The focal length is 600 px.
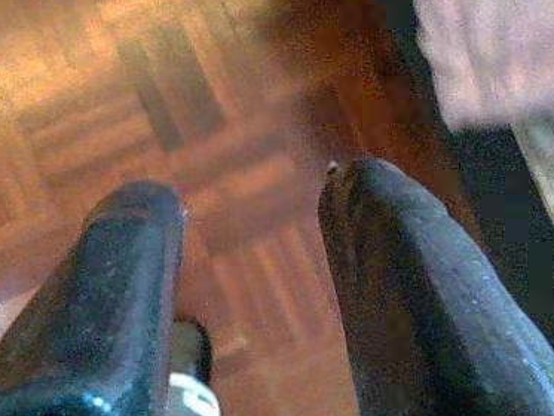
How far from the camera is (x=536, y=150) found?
0.46 meters

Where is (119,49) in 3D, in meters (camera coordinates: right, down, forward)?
(-0.179, -0.178, 0.663)

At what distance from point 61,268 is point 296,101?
639 millimetres

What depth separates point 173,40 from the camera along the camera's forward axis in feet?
2.20

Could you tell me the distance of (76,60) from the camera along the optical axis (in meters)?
0.66

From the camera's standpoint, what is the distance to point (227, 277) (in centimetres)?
68.1

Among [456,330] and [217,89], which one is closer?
[456,330]

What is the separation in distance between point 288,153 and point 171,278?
62.6 cm

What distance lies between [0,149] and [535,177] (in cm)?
54.3

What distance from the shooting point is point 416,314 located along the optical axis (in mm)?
62

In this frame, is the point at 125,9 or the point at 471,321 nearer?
the point at 471,321

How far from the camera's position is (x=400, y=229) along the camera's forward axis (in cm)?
7.1

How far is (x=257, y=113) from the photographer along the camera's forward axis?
0.68 meters

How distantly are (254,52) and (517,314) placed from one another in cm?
64.9

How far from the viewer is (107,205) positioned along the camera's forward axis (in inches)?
3.03

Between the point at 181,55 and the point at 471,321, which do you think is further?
the point at 181,55

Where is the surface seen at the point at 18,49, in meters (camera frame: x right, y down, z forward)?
(-0.290, -0.177, 0.649)

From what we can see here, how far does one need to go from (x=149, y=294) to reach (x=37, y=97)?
65.7 cm

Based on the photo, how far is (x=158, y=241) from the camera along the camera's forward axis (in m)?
0.07

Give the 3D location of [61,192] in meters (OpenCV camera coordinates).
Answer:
(-0.246, -0.018, 0.656)
